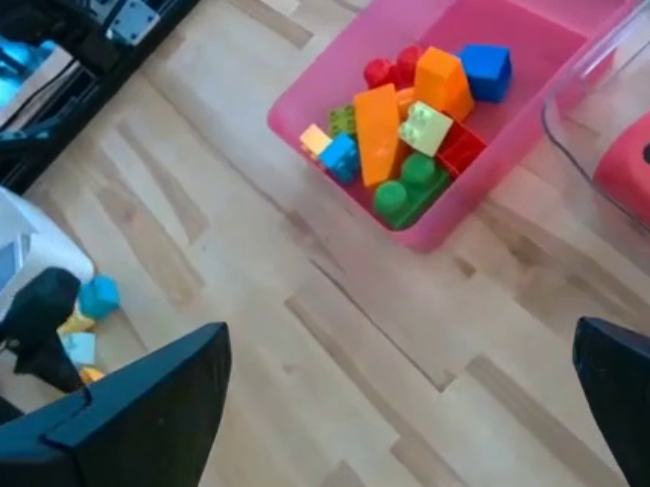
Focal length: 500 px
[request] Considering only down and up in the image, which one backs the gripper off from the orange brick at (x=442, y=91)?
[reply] down
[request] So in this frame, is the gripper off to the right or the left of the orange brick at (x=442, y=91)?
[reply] left
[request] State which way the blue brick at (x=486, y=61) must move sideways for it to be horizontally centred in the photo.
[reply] left
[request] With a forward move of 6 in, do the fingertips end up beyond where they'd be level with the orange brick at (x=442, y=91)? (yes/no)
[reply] No.
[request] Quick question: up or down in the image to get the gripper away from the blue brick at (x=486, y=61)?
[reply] down
